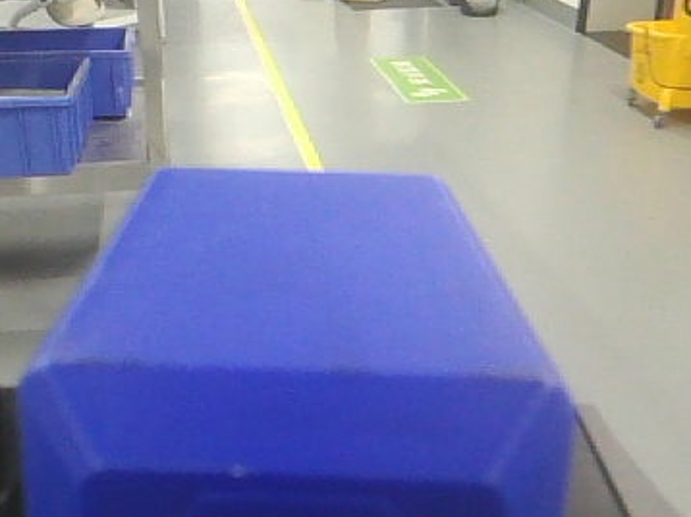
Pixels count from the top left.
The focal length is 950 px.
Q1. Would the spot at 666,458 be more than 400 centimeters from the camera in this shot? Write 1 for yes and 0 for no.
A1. 0

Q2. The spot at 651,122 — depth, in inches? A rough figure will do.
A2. Approximately 132 inches.

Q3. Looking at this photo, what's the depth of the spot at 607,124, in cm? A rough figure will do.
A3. I'd estimate 333 centimeters.

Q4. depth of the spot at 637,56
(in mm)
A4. About 3489 millimeters.

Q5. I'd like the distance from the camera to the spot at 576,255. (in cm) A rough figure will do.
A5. About 243 centimeters from the camera.

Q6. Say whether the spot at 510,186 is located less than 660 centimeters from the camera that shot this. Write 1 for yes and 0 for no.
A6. 1

